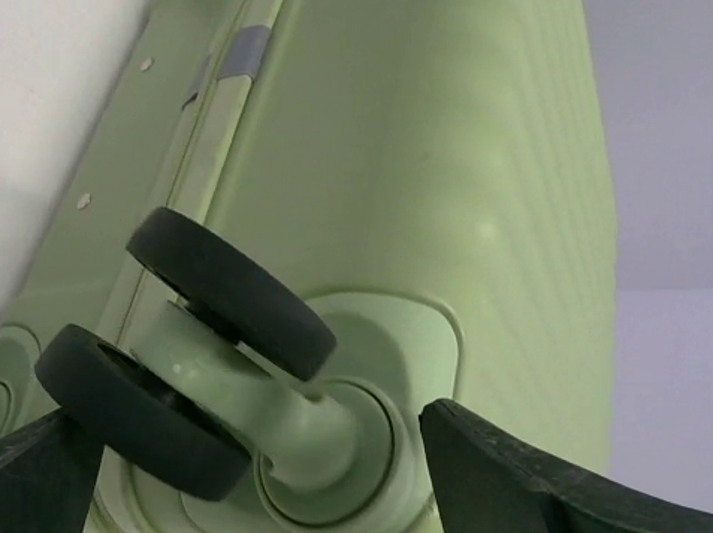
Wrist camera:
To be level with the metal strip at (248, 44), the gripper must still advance one hundred seventy-seven millimetres.
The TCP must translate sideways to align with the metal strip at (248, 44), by nine millimetres left.
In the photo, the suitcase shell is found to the right of the gripper.
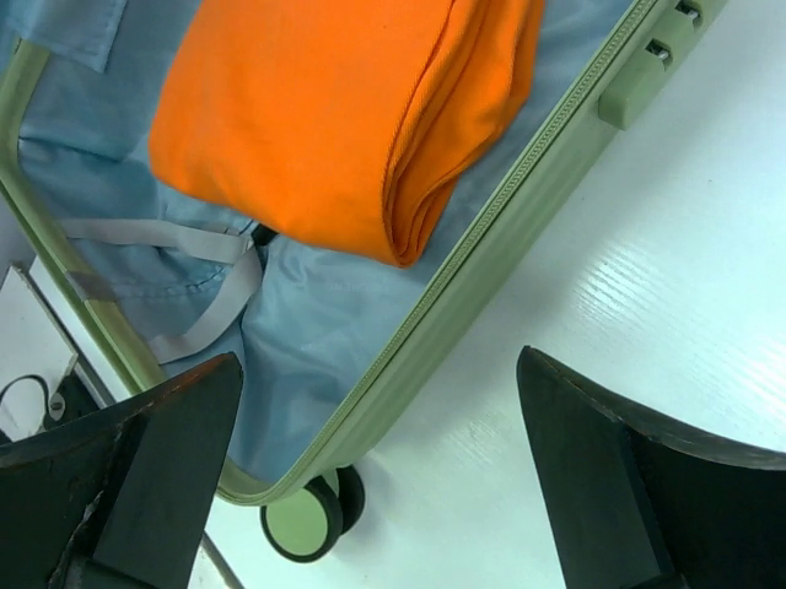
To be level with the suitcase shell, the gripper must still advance one hundred fifteen millimetres.
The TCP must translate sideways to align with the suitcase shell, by one hundred seven millimetres right.
